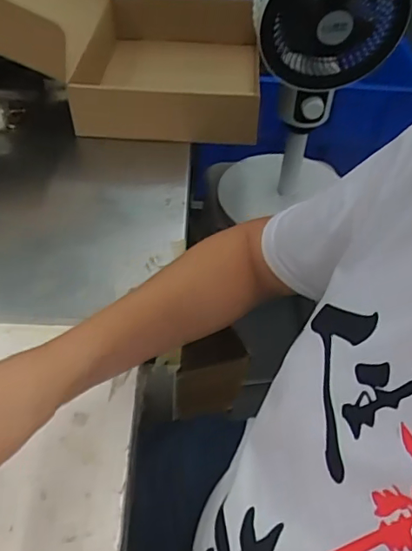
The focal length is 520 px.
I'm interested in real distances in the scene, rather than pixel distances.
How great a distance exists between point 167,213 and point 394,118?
966 mm

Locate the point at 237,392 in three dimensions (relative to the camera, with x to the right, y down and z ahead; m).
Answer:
(0.053, 0.194, 0.887)

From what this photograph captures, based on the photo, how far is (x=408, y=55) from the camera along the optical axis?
1.205 meters

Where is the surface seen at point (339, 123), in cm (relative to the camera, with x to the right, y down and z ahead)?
(33.7, -38.5, 130.4)

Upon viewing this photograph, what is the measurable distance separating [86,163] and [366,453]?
64.7 cm

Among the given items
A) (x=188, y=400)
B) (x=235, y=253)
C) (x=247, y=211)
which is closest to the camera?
(x=235, y=253)

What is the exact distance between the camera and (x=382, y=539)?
0.260 meters

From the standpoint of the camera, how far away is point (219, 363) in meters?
0.820

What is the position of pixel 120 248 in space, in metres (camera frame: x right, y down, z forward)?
(-0.097, -0.031, 0.593)

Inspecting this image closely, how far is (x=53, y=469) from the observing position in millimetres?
443

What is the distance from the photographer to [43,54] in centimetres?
61.5

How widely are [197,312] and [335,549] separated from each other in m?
0.227

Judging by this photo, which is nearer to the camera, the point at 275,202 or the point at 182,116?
the point at 182,116

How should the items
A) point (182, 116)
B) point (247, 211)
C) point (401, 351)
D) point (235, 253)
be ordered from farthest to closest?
point (247, 211) > point (182, 116) > point (235, 253) > point (401, 351)

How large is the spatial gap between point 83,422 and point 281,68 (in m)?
0.581

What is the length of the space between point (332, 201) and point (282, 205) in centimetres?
69.2

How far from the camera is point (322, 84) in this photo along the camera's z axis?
0.811 meters

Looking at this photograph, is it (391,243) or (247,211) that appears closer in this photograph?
(391,243)

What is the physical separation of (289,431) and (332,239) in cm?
13.7

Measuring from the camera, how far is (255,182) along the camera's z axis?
110.4 cm

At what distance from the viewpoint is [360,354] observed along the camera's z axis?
0.975ft

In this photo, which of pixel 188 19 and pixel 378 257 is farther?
pixel 188 19

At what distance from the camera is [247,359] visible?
2.774ft
